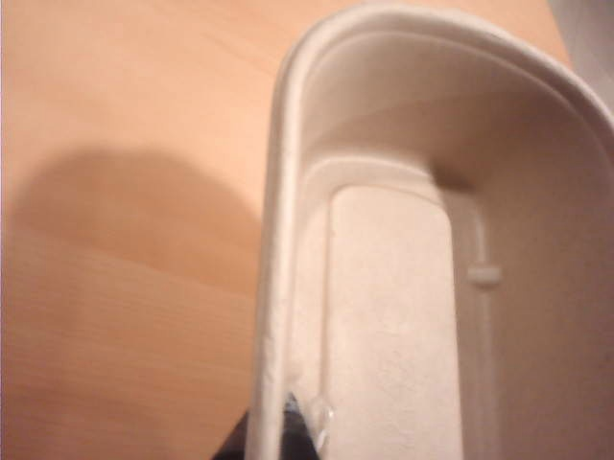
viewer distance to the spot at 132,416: 6.6 inches
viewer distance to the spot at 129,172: 7.3 inches
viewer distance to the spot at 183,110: 8.1 inches
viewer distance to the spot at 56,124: 6.9 inches
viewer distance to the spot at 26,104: 6.7 inches
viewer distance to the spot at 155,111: 7.8 inches
